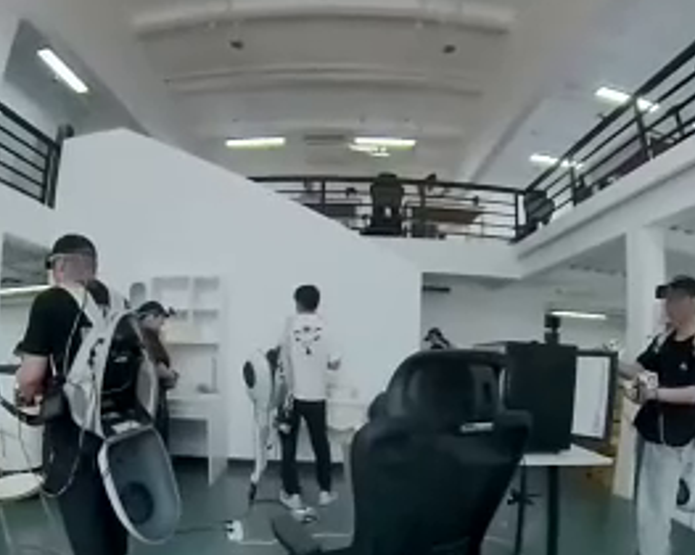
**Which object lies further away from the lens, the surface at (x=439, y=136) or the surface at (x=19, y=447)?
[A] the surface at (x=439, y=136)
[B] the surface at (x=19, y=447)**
[A]

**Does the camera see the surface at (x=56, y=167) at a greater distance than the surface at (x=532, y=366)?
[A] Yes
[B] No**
[A]

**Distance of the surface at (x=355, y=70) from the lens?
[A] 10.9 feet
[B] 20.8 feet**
[B]

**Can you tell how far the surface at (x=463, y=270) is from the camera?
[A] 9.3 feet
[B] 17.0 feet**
[B]

